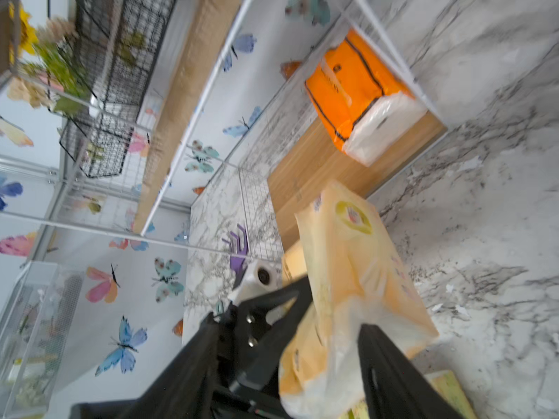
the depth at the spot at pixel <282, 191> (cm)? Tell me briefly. Close to 46.3 centimetres.
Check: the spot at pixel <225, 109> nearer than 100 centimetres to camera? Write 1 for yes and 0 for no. 1
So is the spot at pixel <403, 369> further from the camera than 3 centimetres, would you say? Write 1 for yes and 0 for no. 1
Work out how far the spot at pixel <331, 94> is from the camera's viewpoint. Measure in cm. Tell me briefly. About 29.9 centimetres.
